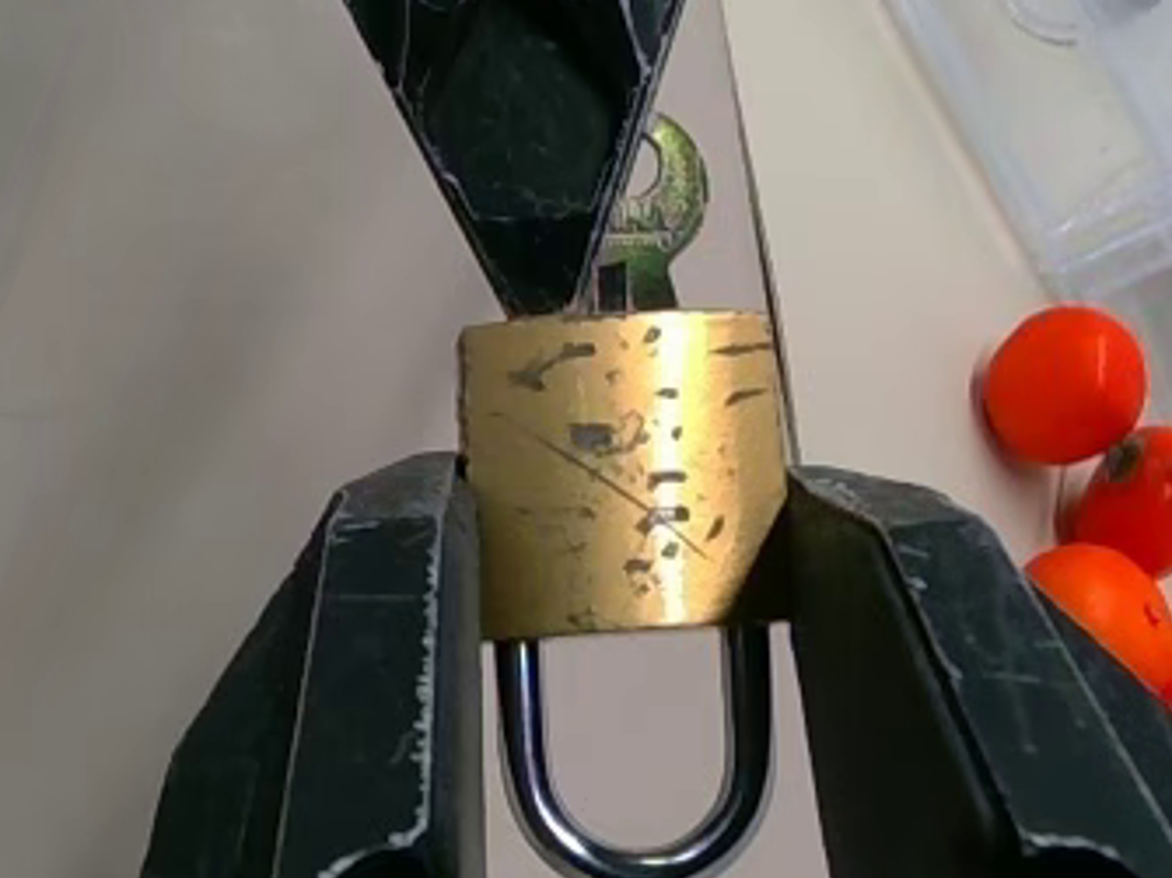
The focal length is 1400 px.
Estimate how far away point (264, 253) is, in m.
0.23
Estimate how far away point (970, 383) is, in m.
0.37
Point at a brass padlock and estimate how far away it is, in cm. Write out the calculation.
Pixel: (624, 435)
Opposite edges: (469, 483), (787, 459)
Size in the image = √((787 − 469)² + (483 − 459)²) = 319 px
Physical size ≈ 2.4 cm
Distance from the camera = focal length × physical size ÷ size in the image = 1400 × 2.4 ÷ 319 = 10.5 cm
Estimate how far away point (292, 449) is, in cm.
21.9
